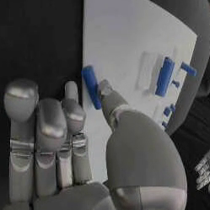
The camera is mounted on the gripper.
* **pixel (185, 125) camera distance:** 1420 millimeters
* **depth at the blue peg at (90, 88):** 135 millimeters
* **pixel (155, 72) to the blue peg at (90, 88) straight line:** 151 millimeters
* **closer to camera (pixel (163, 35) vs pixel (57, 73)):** Pixel (57, 73)
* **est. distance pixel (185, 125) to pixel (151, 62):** 1653 millimeters
